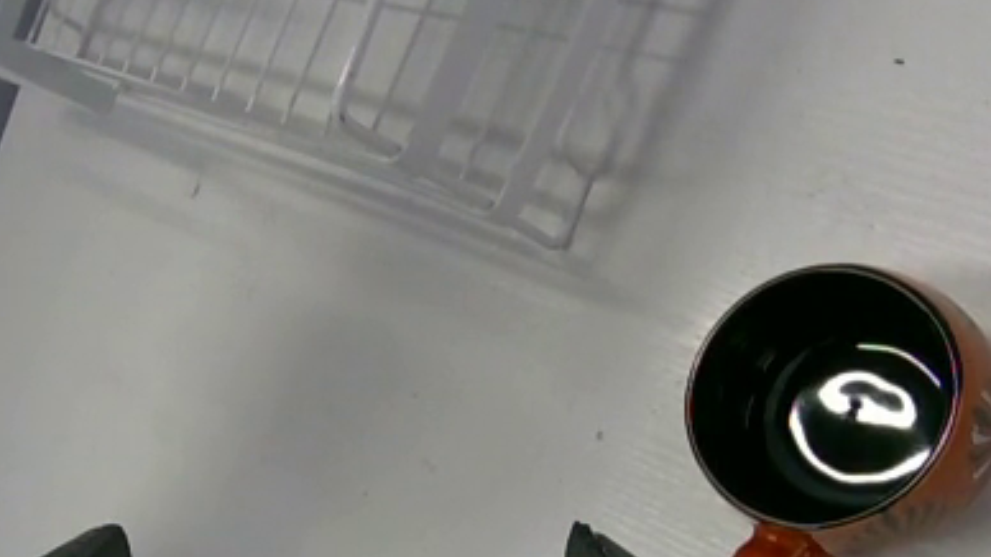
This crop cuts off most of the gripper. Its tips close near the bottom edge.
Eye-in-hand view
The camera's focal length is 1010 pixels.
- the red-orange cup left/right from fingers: Right 145 millimeters
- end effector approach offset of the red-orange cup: 122 millimeters
